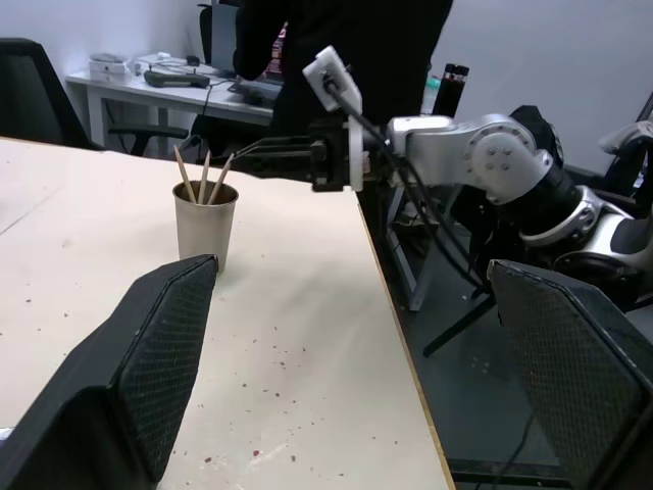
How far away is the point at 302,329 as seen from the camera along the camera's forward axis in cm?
36.1

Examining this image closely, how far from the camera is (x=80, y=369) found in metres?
0.059

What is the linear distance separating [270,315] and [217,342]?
0.059 meters

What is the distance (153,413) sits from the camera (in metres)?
0.066

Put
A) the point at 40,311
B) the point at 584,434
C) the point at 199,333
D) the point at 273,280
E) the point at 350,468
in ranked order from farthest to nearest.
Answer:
the point at 273,280
the point at 40,311
the point at 350,468
the point at 199,333
the point at 584,434

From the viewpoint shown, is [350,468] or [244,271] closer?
[350,468]

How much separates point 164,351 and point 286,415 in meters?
0.232

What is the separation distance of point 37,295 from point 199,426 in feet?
0.624

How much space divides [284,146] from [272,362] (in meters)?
0.176

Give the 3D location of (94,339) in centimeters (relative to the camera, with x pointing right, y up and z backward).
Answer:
(-3.7, -1.5, -6.4)

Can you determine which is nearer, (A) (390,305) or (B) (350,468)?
(B) (350,468)

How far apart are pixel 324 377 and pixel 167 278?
259 millimetres

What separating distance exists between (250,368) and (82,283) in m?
0.176

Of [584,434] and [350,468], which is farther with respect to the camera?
[350,468]

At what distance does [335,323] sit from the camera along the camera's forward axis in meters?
0.379

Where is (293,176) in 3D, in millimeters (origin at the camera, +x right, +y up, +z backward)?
(-26, 58, -339)

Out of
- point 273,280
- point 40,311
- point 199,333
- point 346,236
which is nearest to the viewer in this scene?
point 199,333

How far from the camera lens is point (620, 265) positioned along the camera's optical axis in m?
0.305

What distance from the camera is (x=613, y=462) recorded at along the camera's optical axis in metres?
0.062

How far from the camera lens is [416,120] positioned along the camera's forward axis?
1.045 ft

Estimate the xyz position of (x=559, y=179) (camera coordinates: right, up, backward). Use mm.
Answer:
(187, 53, -315)

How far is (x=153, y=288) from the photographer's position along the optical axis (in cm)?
7.6

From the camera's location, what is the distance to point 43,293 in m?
0.334
